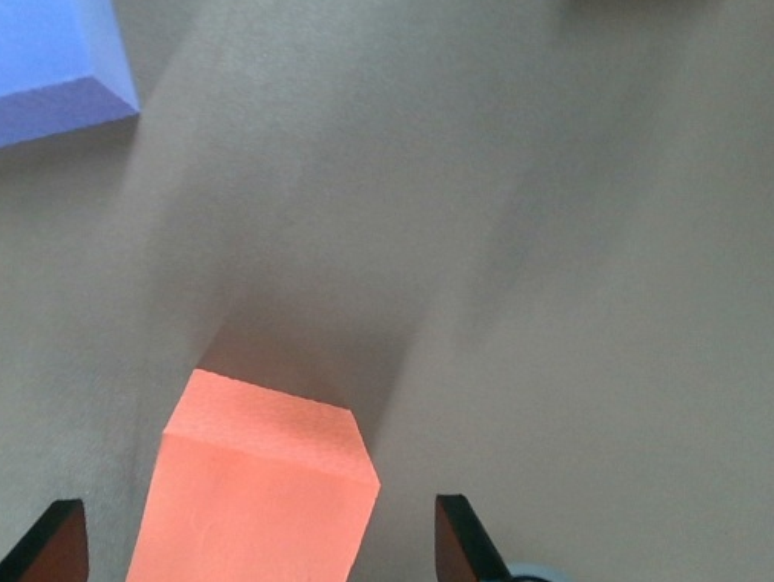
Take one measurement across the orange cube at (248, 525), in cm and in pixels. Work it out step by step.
Real size: about 6.0 cm
Endpoints: (147, 498), (355, 554)
Size in the image = sqrt((355 - 147)^2 + (554 - 498)^2) = 215 px
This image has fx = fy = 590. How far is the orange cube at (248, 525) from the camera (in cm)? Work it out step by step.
Distance = focal length * real size / size in the image = 590 * 6.0 / 215 = 16.5 cm
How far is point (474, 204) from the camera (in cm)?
21.2
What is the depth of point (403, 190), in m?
0.210
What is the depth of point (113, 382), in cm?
21.3
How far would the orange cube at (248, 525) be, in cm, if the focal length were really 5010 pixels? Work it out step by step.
Distance = focal length * real size / size in the image = 5010 * 6.0 / 215 = 139.8 cm
